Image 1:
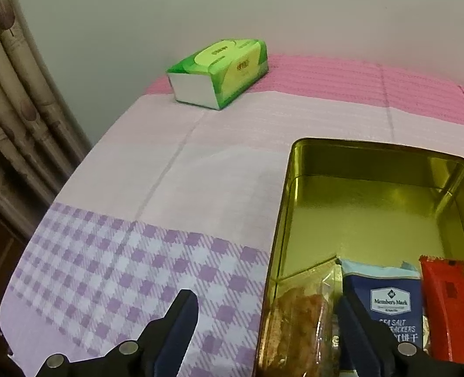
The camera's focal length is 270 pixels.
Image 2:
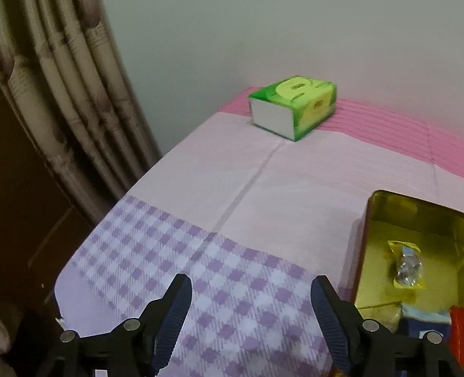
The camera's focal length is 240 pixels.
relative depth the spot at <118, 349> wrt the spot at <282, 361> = -93 millimeters
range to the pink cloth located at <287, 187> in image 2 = 288 millimeters
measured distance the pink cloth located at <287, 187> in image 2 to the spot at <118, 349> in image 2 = 261 millimeters
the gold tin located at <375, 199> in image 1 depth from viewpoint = 222 millimeters
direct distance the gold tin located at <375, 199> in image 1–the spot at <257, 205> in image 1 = 111 millimeters
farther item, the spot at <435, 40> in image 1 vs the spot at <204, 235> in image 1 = The spot at <435, 40> in image 1
